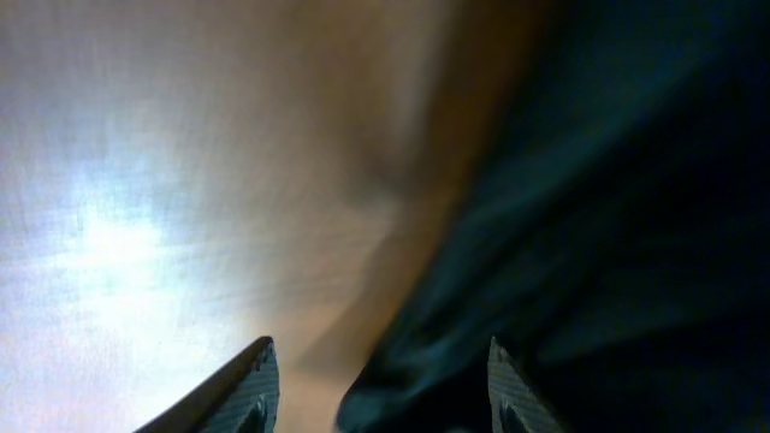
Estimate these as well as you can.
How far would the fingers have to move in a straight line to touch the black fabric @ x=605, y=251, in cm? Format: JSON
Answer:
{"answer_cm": 7.9}
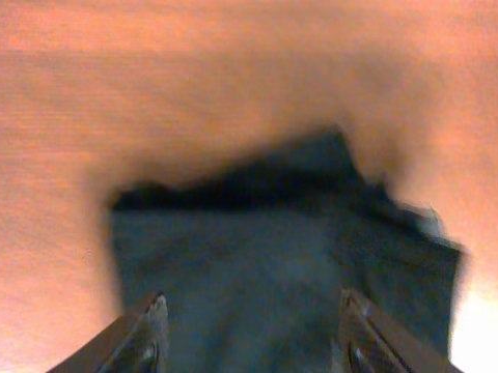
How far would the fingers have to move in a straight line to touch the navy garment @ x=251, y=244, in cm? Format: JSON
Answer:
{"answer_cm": 20.2}
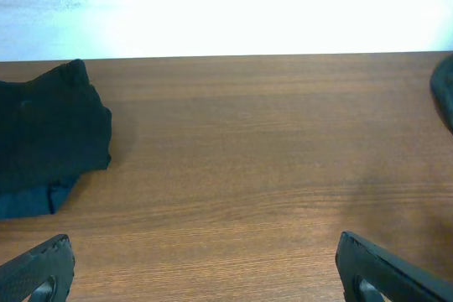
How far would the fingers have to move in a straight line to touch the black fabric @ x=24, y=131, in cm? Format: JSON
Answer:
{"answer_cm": 43.4}
